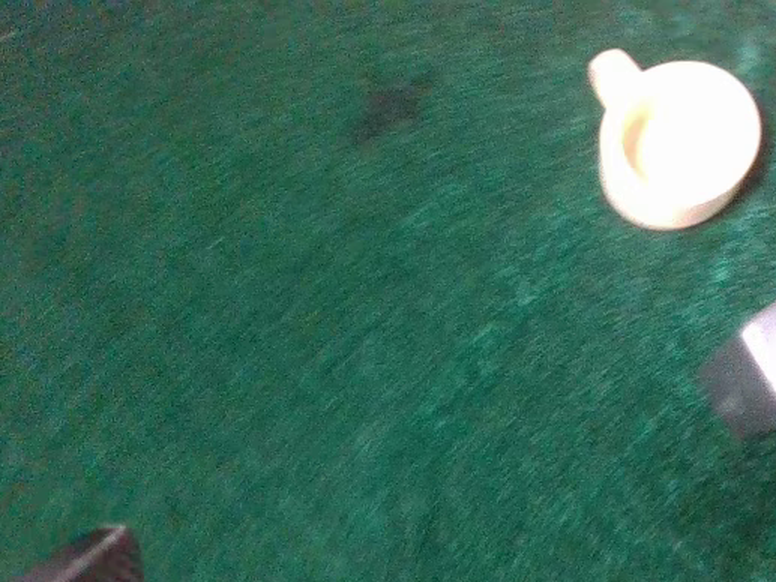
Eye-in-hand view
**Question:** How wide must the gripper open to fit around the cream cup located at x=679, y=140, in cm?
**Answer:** 6.3 cm

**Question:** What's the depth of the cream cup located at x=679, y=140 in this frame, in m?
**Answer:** 0.376 m

